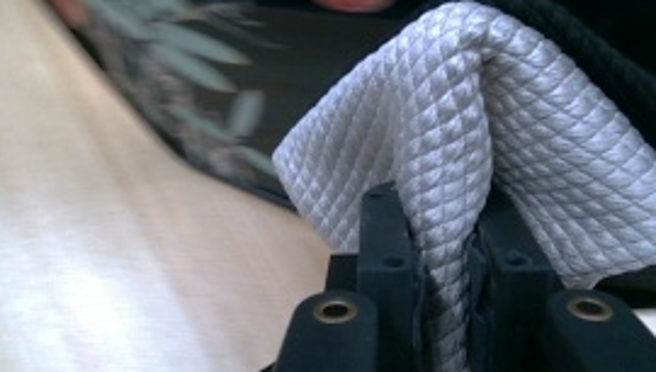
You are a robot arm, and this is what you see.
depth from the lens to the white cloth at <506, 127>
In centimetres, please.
8.1 cm.
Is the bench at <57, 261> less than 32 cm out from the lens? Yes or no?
Yes.
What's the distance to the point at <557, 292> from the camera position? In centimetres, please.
6.9 cm.
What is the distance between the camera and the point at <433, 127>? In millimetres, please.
80 mm.
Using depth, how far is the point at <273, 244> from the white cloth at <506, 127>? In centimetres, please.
8.0 cm.
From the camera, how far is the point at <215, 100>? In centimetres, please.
12.5 cm.
